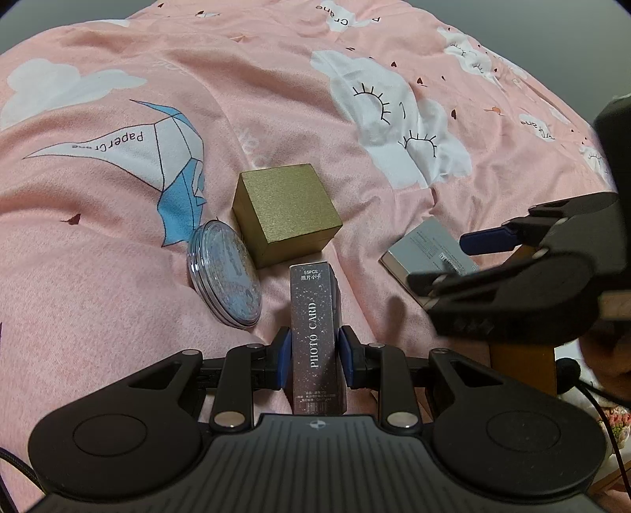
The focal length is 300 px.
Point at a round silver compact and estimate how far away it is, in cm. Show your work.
Pixel: (222, 269)
Opposite edges: (202, 225), (246, 328)
Size in the image = √((246 − 202)² + (328 − 225)²) = 112 px
True size ≈ 6.5 cm
Distance = focal length × true size / size in the image = 300 × 6.5 / 112 = 17.4 cm
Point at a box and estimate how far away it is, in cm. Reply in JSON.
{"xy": [288, 218], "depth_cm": 19.2}
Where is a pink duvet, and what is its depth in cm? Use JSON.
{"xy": [132, 125], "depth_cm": 14.1}
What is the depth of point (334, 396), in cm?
13.1
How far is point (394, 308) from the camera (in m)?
0.224
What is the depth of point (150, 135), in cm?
14.8
